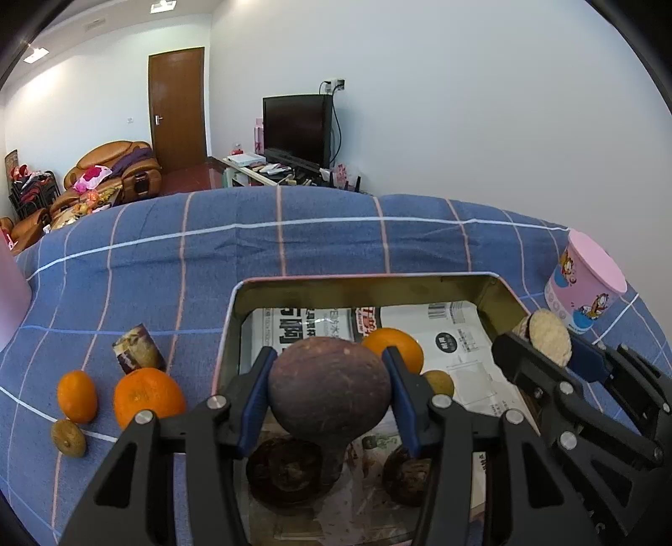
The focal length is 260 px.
nearer to lens (the spot at pixel (292, 191) / the spot at pixel (408, 366)): The spot at pixel (408, 366)
the spot at pixel (190, 86) observed depth: 253.6 cm
the spot at pixel (360, 312) distance from lens: 18.9 cm
camera-nearest of the spot at pixel (157, 306) and the spot at pixel (527, 307): The spot at pixel (157, 306)
real distance the spot at pixel (157, 306) to the spot at pixel (408, 366): 19.9 cm
the spot at pixel (485, 300) camera range: 19.3 cm
spatial distance the spot at pixel (527, 307) to the spot at pixel (190, 86): 443.5 cm
